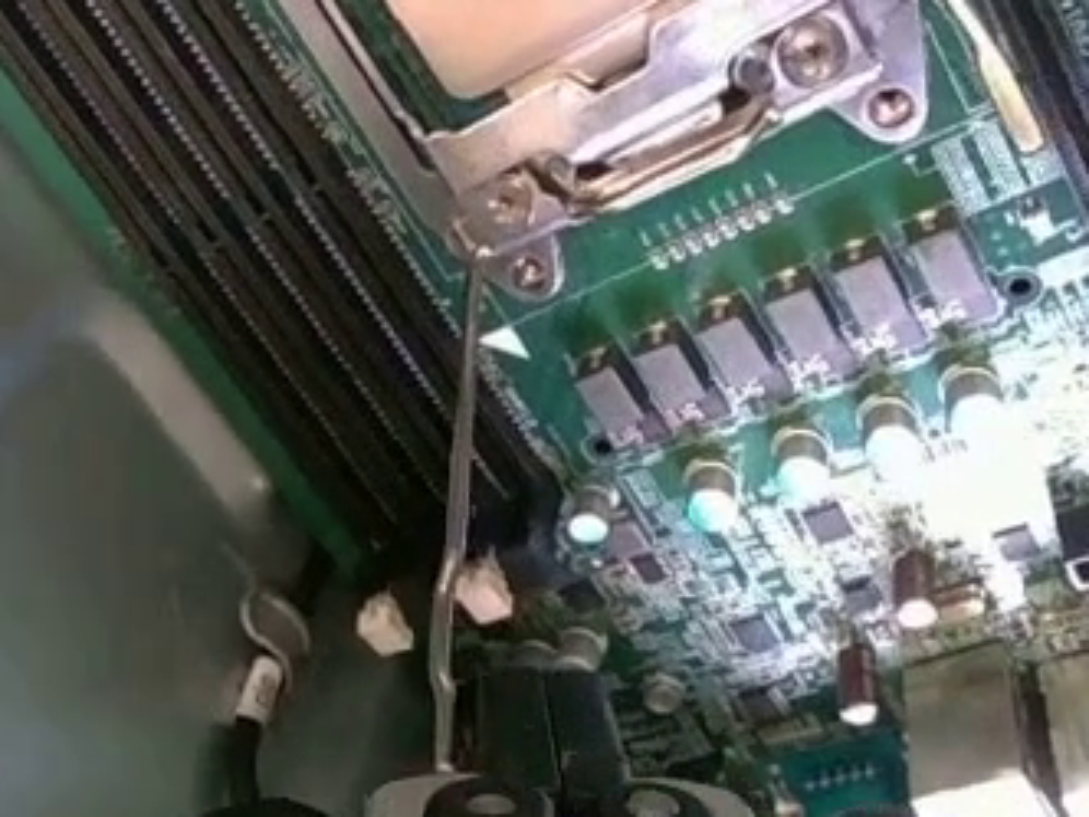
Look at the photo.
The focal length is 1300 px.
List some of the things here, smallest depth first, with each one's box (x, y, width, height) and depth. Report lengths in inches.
- silver cylindrical capacitor: [941, 361, 66, 85], 7.1 in
- silver cylindrical capacitor: [856, 390, 72, 92], 7.4 in
- silver cylindrical capacitor: [771, 423, 62, 79], 7.6 in
- silver cylindrical capacitor: [682, 453, 59, 82], 7.9 in
- silver cylindrical capacitor: [889, 548, 49, 82], 7.9 in
- silver cylindrical capacitor: [561, 482, 62, 69], 8.2 in
- silver cylindrical capacitor: [836, 637, 43, 91], 8.4 in

